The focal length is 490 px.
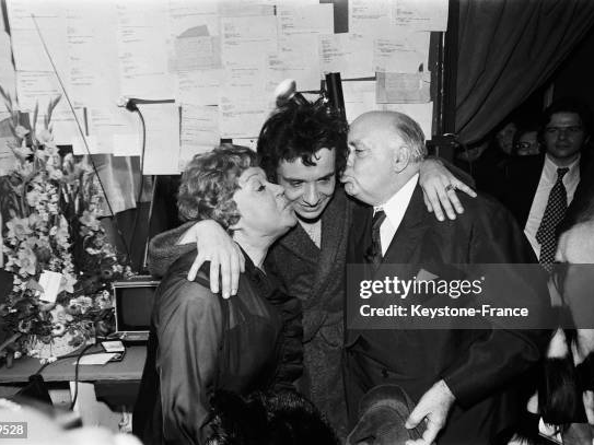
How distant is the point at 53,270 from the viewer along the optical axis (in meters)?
1.84

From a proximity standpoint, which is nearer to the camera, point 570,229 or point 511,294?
point 511,294

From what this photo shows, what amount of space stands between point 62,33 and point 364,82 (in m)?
1.32

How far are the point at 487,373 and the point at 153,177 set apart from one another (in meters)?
1.63

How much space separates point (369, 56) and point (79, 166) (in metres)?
1.29

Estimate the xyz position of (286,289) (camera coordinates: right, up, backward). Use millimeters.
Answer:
(-35, -210, -1533)

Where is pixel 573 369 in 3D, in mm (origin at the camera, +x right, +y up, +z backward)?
(833, -442, -1484)

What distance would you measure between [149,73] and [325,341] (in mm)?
1370

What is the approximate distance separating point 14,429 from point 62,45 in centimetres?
154

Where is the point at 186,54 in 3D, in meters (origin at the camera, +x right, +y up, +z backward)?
(-0.47, 0.72, -2.08)

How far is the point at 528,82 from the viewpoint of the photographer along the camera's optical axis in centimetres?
211

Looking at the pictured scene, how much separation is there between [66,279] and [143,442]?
81cm

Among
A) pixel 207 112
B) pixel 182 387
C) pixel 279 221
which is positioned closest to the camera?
pixel 182 387

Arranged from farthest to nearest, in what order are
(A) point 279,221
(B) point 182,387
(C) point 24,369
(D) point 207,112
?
(D) point 207,112
(C) point 24,369
(A) point 279,221
(B) point 182,387

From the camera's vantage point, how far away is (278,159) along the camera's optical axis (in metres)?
1.53

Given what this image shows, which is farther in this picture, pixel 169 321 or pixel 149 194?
pixel 149 194

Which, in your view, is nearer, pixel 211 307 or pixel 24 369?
pixel 211 307

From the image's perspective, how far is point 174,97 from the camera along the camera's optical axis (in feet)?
7.00

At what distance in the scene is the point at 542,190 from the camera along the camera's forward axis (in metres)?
2.36

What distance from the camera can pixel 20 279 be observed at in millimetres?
1824

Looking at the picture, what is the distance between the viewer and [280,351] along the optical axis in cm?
137

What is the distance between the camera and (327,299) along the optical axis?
5.27 ft

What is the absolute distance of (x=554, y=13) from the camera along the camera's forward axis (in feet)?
6.73
